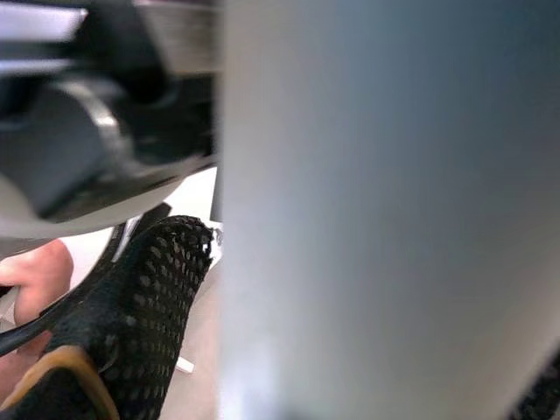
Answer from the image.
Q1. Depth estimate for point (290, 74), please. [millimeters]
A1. 47

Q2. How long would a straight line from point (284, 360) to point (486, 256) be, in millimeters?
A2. 36

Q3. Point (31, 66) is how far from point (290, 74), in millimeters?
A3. 57

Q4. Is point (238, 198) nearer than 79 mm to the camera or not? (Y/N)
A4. Y

